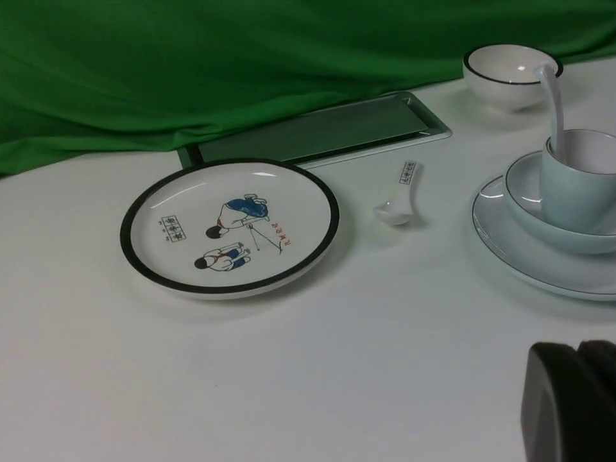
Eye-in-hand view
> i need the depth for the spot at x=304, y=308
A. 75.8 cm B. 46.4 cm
B
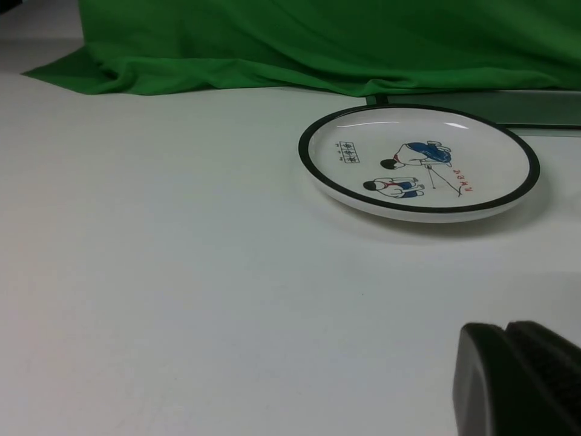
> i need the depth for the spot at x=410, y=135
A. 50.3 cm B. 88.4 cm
A
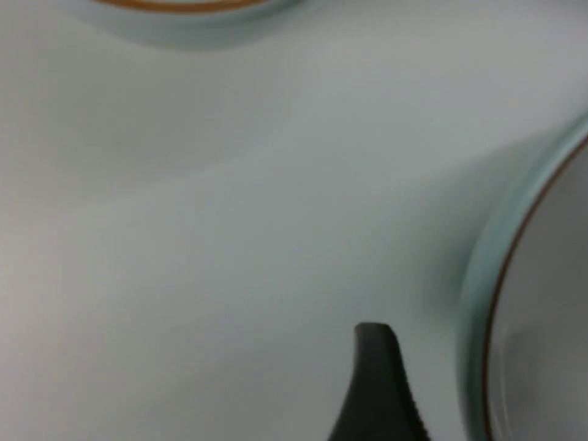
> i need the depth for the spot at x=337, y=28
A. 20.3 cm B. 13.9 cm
B
